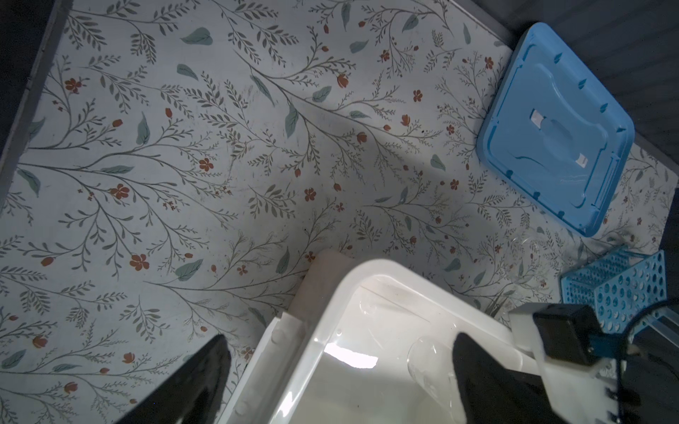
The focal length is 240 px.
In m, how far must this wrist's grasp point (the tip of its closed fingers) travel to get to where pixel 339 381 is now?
0.316

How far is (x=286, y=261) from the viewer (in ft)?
1.043

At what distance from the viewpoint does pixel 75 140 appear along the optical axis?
0.812 ft

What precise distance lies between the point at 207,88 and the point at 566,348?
402mm

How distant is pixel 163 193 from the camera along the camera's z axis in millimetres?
273

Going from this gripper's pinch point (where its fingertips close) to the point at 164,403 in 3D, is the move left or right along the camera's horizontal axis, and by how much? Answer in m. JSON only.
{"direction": "left", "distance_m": 0.046}

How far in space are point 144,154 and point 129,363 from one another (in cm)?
22.5

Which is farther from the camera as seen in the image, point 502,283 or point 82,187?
point 502,283

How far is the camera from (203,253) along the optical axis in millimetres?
289

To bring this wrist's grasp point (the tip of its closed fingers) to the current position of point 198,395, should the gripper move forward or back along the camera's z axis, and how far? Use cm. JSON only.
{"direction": "back", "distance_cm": 1.9}

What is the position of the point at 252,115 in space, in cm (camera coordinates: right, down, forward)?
(-10.7, -11.1, 29.3)

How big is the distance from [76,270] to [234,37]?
29.9 centimetres

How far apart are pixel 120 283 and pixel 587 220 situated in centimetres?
77.3

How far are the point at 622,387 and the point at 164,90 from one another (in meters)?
0.461

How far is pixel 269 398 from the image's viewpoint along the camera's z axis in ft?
0.541

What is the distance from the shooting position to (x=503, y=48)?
1.289 ft

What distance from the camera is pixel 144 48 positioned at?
0.259 meters

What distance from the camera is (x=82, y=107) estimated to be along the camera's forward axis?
24.7 centimetres

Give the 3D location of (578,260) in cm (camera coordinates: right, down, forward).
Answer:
(48.5, 9.2, 48.4)

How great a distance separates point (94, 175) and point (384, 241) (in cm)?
35.3

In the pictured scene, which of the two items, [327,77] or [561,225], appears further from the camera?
[561,225]

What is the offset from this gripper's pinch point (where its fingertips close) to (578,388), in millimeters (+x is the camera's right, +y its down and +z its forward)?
(177, 71, 81)

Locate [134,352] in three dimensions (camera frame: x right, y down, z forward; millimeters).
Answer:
(-238, 152, 275)

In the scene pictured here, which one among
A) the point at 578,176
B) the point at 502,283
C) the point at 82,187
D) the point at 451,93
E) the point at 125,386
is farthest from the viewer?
the point at 578,176

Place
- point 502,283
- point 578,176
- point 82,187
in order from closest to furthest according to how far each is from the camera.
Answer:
1. point 82,187
2. point 502,283
3. point 578,176

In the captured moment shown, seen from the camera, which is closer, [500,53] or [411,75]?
[411,75]

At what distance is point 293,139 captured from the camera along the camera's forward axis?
1.012ft
